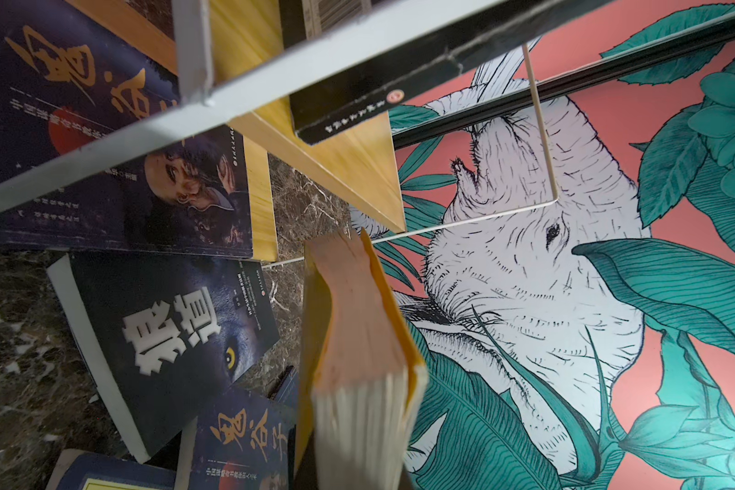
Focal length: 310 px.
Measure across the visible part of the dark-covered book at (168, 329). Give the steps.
Real span: about 20.2 cm
Endpoints: (88, 366), (264, 286)
Apparent span = sqrt((264 - 88)^2 + (366 - 286)^2) = 193 px
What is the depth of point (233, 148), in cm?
33.2
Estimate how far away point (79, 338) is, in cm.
21.4
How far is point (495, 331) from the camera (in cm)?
75.9
